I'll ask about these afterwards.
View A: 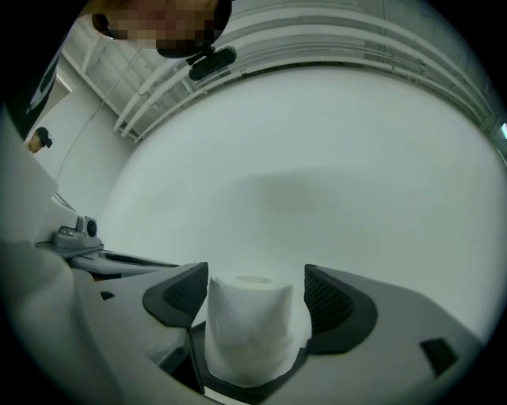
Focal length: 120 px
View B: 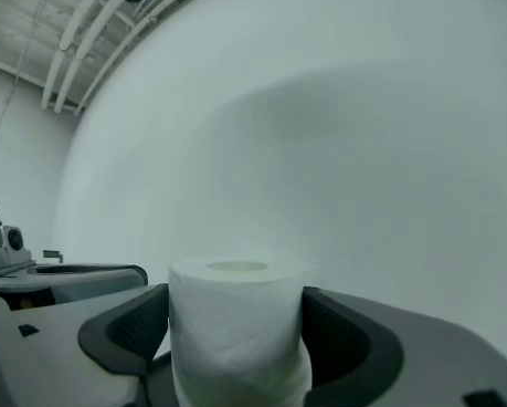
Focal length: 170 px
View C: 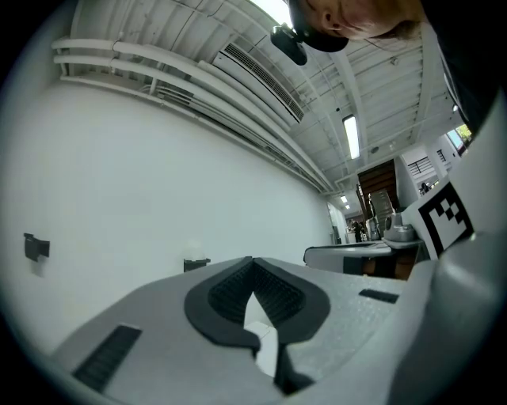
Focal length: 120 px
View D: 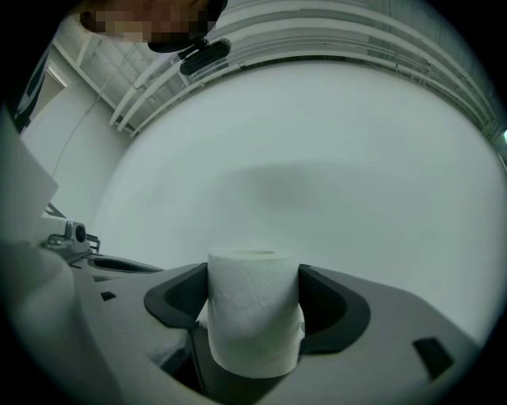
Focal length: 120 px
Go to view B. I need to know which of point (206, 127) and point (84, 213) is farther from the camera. point (84, 213)
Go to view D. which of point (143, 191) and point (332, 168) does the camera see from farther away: point (143, 191)
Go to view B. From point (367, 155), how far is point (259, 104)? 5.7 inches
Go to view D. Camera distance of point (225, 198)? 9.0 inches
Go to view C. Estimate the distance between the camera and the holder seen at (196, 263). 29.3 inches
